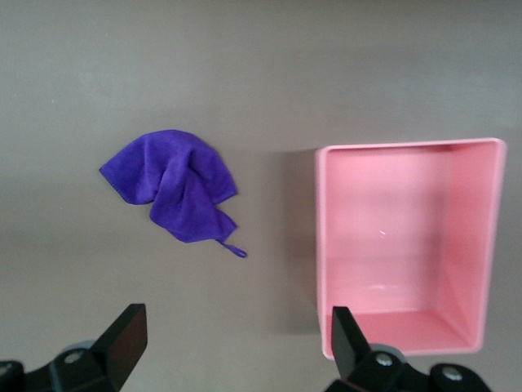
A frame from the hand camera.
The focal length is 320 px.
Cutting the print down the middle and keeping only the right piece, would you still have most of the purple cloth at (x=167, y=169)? no
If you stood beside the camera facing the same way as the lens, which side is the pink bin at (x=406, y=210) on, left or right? right
